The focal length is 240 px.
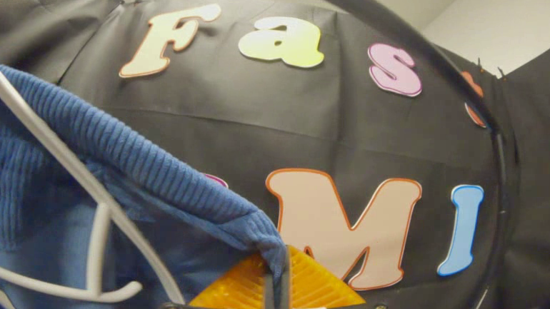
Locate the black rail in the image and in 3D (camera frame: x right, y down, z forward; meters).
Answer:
(360,6), at (0.044, -0.086, 0.087)

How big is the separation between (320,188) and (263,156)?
0.409ft

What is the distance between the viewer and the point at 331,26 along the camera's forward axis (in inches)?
25.37

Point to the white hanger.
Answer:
[57,150]

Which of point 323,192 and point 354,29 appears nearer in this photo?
point 323,192

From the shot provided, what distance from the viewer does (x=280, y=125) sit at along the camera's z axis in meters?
0.46

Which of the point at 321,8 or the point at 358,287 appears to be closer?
the point at 358,287

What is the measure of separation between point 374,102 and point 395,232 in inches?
14.21

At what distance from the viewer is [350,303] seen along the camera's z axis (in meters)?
0.07

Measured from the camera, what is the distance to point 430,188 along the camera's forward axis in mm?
448

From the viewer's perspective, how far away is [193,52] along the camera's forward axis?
1.721 feet

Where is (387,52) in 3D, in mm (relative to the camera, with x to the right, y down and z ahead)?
(381, -392, 629)

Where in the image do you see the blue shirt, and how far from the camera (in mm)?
(132, 163), 112 mm

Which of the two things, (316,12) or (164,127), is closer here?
(164,127)

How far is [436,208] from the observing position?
431mm

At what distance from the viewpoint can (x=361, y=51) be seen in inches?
24.08

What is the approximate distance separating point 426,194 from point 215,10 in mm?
852

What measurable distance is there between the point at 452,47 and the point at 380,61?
1.14 metres

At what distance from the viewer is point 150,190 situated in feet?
0.39

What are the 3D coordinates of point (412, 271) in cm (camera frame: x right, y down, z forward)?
(30.6, 29.9, 37.4)
